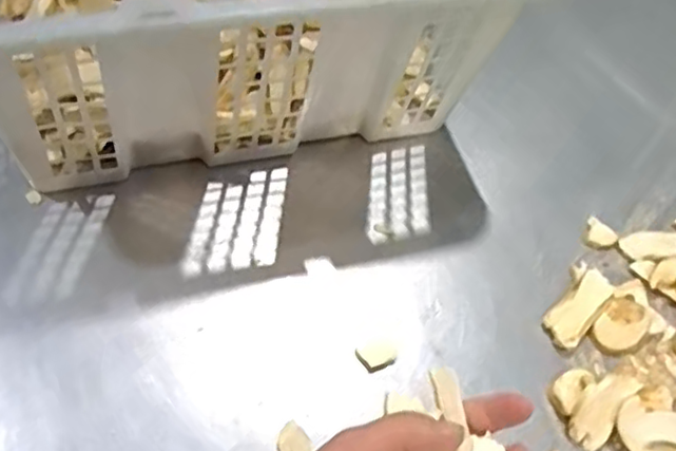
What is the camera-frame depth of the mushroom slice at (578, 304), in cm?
41.8
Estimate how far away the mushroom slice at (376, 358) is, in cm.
39.6
